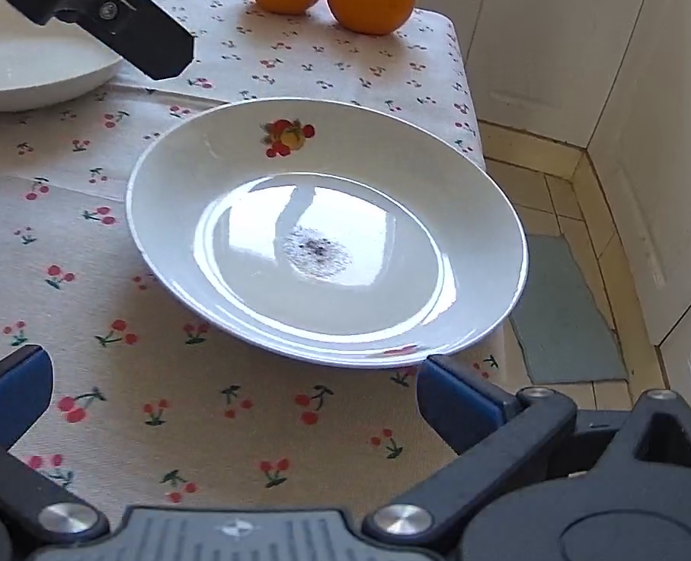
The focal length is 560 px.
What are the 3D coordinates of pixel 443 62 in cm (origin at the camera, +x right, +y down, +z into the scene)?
(9.1, -18.5, 46.4)

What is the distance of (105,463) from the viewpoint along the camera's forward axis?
0.573ft

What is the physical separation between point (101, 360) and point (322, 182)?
154 millimetres

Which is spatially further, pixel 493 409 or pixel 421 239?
pixel 421 239

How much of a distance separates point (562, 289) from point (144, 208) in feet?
3.46

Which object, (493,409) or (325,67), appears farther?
(325,67)

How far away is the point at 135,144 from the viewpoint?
0.30 metres

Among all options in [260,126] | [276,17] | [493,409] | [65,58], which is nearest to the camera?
[493,409]

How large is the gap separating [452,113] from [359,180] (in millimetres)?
136

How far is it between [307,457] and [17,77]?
325mm

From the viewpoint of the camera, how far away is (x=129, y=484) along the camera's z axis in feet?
0.56

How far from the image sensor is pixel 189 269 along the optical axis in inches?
9.05

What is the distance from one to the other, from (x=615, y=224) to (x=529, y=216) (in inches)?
8.44

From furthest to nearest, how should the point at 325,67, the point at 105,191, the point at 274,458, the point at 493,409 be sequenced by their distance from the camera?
the point at 325,67
the point at 105,191
the point at 274,458
the point at 493,409

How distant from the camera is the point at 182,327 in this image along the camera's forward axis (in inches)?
8.79

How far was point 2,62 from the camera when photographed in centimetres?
34.2

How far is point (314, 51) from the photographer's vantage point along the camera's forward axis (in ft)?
1.44

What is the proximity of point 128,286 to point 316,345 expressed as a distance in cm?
8.5

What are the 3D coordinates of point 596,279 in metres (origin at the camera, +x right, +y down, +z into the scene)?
(0.558, 0.010, 1.172)

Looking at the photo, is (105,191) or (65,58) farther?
(65,58)

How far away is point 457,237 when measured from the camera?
274mm

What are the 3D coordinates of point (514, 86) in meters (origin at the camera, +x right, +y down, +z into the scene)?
(0.423, -0.451, 1.273)

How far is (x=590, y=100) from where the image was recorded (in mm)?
1268
